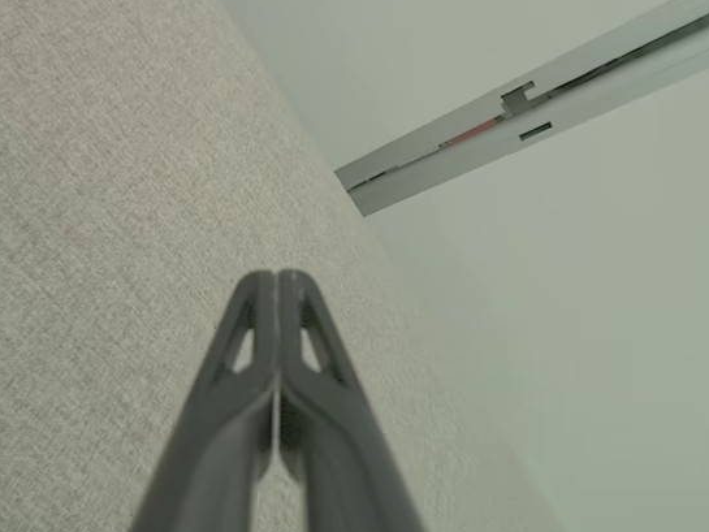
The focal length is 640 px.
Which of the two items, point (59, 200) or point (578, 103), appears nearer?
point (59, 200)

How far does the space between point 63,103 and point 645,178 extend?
70.7 cm

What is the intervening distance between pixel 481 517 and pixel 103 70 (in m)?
0.355

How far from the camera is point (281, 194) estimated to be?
34.8cm

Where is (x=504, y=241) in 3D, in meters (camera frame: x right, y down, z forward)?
(0.187, -0.033, 0.832)

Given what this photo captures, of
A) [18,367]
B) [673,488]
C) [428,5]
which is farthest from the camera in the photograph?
[673,488]

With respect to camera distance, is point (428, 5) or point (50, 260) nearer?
point (50, 260)

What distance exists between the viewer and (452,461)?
0.416 m

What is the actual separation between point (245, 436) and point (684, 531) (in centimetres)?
126.2

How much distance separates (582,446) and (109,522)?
970 mm

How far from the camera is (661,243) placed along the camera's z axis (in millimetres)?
818

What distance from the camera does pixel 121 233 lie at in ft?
0.721

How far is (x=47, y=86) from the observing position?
21.3cm

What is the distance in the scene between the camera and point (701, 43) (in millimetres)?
683

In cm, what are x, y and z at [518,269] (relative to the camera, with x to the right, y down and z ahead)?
(21.0, 0.3, 85.5)

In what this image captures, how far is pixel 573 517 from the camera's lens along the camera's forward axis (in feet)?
3.699

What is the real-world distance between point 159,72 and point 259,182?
7.7cm

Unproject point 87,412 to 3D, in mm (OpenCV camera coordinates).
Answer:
(-79, 44, 182)

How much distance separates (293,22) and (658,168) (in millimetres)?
442

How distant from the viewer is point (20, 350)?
168 millimetres

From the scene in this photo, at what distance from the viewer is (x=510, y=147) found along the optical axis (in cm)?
76.1

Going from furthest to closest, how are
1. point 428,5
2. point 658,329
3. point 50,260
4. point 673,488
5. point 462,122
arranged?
point 673,488 > point 658,329 > point 462,122 > point 428,5 > point 50,260
